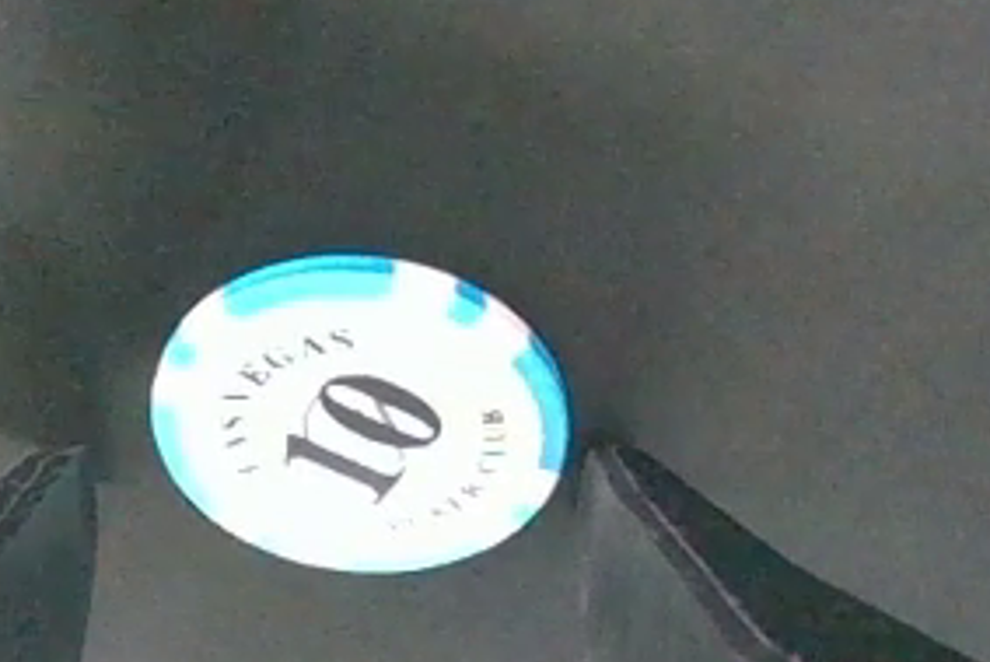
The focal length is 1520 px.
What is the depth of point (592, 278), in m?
0.136
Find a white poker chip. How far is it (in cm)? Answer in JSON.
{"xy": [355, 380], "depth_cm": 14.3}
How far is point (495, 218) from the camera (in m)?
0.132
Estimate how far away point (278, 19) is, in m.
0.122
